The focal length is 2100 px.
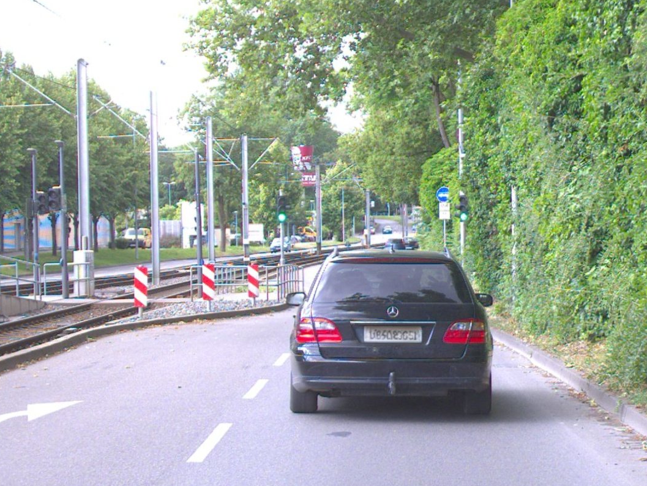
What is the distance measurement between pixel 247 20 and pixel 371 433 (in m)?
33.9

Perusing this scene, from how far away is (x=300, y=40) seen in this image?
50524 millimetres

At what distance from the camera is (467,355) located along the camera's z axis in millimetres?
17307

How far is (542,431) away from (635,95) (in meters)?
3.12

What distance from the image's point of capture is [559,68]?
25993 millimetres

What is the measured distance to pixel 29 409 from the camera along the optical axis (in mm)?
19494

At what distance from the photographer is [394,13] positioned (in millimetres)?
45436

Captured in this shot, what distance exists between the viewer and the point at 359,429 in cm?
1758

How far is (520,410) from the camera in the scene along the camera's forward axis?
65.6 ft

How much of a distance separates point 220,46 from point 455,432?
114ft

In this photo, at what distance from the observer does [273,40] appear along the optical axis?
5086 centimetres

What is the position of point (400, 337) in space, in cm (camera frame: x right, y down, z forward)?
(63, 78, 1726)

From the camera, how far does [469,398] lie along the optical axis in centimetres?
1790

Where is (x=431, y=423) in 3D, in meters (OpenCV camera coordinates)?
(0.94, 1.56, 18.30)

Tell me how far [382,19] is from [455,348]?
28.3 metres

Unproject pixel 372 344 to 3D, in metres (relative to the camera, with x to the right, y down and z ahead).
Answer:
(0.41, 0.83, 17.28)

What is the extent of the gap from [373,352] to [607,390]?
417cm
